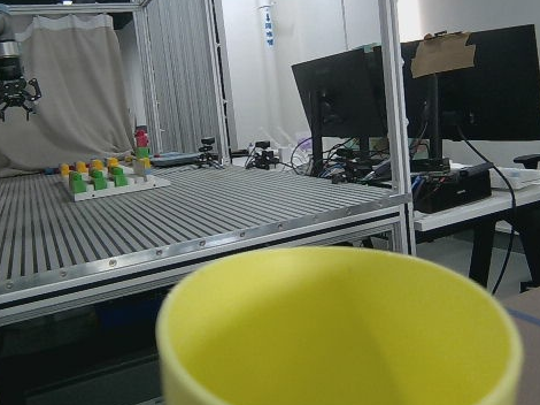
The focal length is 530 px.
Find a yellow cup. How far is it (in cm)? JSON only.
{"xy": [339, 337], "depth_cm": 14.9}
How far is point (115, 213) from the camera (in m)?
1.327
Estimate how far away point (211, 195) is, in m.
1.457
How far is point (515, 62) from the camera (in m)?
1.432
